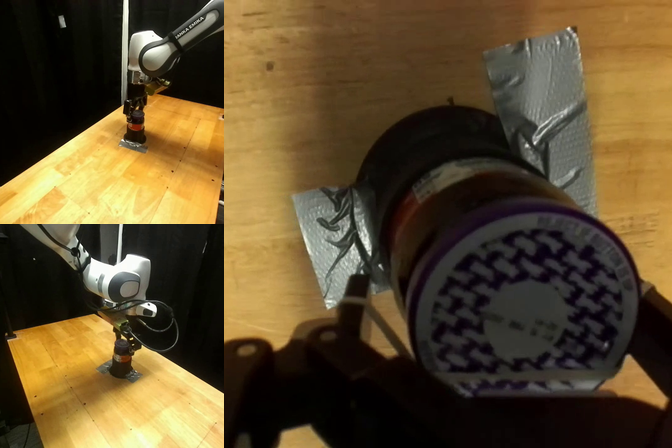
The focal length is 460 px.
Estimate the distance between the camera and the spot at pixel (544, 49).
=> 23.3 cm.
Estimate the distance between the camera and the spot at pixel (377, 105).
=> 23.0 cm.
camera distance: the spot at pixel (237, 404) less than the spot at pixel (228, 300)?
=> Yes.
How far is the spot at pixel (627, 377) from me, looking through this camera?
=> 30.6 cm.
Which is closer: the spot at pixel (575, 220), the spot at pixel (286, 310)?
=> The spot at pixel (575, 220).
